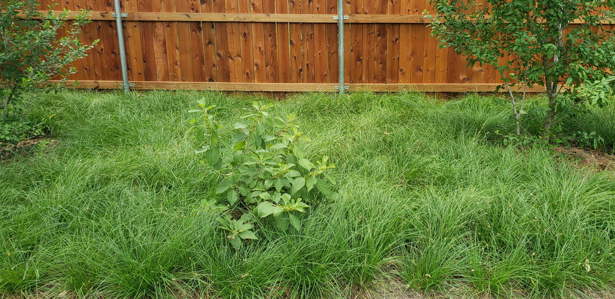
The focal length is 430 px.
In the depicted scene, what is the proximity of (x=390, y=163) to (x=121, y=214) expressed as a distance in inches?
73.0

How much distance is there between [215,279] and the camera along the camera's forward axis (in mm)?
2067

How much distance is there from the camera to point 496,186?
9.08 ft

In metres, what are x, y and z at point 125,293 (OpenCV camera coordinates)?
(-0.84, 0.67, 2.01)

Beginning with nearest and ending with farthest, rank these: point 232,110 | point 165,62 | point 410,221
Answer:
point 410,221
point 232,110
point 165,62

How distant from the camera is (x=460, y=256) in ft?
7.54

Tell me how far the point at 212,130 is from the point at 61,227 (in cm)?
98

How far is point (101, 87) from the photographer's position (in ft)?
18.0

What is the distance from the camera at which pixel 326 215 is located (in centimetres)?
242

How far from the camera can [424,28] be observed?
5.35m

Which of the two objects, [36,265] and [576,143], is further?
[576,143]

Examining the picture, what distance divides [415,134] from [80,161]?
2624mm

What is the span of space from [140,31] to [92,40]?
0.63 metres

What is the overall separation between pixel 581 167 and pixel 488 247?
139cm

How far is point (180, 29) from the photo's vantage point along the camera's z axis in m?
5.31

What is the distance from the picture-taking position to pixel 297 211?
2.51 meters

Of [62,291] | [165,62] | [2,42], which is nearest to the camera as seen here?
[62,291]

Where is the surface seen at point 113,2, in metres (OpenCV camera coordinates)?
(-2.36, -1.78, 5.26)

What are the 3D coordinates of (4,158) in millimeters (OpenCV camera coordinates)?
(-2360, 71, 3382)

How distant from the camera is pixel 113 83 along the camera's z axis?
545 cm

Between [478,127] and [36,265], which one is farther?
[478,127]

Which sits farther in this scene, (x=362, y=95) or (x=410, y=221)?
(x=362, y=95)

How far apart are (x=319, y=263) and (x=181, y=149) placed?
1.61m
